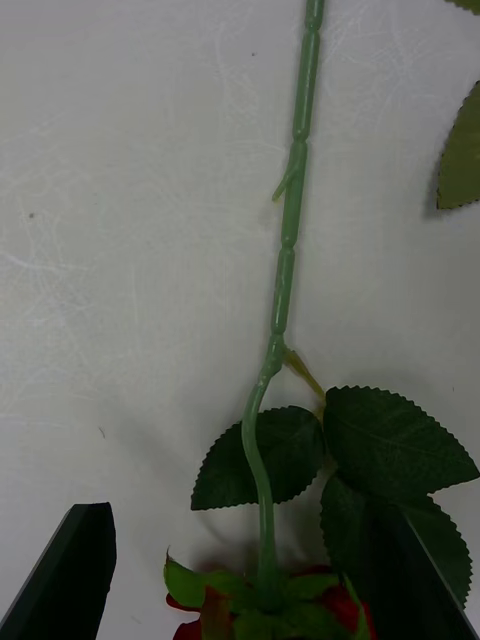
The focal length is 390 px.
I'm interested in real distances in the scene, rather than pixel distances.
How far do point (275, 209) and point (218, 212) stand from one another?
1.9cm

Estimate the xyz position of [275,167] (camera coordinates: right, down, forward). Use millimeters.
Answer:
(13, -51, 131)

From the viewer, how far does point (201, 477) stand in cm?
14.9

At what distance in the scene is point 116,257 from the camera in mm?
137

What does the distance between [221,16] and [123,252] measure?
0.269 feet

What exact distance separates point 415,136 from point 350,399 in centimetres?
9.1

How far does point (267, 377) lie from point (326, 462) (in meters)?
0.041

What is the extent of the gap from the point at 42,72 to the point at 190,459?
0.471 ft

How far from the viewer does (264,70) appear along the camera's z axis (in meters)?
0.126

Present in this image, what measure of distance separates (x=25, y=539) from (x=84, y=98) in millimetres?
168

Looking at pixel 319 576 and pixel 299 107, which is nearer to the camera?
pixel 299 107

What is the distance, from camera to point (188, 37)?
0.408ft

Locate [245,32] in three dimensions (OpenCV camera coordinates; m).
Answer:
(0.002, -0.092, 0.124)

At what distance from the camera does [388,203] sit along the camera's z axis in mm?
133

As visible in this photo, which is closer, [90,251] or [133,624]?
[90,251]

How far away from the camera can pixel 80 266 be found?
0.450 ft

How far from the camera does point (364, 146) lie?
13.0 cm

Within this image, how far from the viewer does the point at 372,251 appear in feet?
0.446

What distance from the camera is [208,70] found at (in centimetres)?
12.6

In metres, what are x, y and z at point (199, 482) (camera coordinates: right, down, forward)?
(-0.015, 0.062, 0.150)
